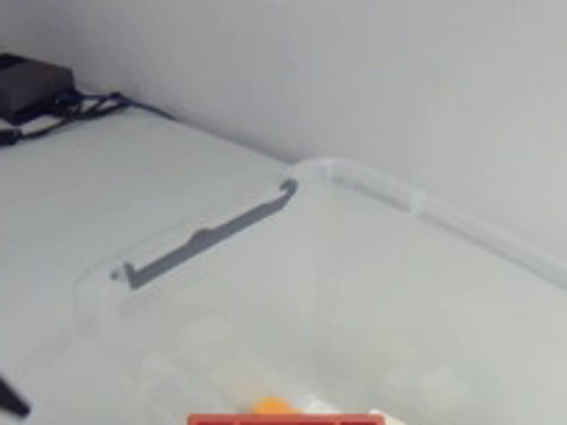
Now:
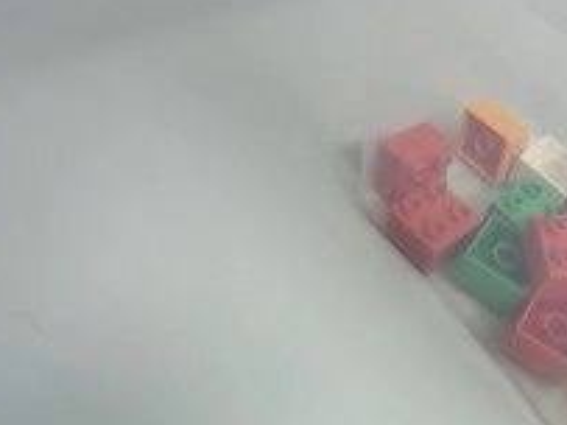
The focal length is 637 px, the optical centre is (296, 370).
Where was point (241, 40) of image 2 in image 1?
[79, 374]
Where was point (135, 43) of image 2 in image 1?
out of view
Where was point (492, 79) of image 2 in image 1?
out of view
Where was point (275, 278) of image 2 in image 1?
out of view
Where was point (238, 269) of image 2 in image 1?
out of view
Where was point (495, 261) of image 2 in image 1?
out of view
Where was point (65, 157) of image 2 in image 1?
out of view
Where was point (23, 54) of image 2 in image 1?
out of view
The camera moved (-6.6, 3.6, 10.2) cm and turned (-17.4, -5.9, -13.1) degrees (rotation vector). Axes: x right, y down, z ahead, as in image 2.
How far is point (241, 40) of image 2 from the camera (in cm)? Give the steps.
Same point in image 1: (79, 374)
Lens distortion: too large to triangulate
Estimated depth: about 36.6 cm
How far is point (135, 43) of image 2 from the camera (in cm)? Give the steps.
Same point in image 1: out of view, so can't triangulate
Estimated depth: about 36.0 cm
